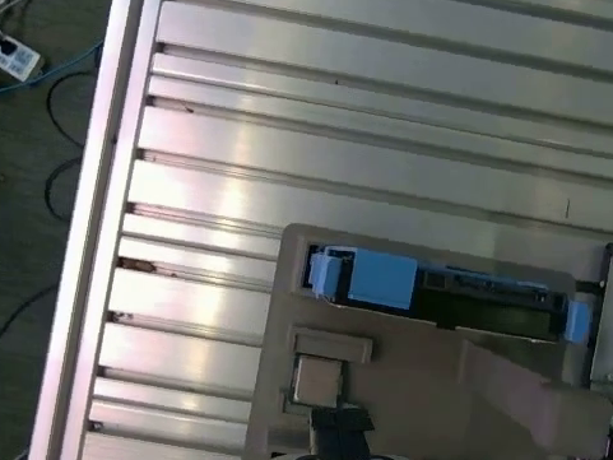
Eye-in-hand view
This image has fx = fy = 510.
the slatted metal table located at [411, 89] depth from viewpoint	380 millimetres
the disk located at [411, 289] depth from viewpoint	210 millimetres
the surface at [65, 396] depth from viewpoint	364 millimetres
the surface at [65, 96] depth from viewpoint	1212 millimetres
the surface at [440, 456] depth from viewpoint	359 millimetres
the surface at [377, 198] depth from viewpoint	376 millimetres
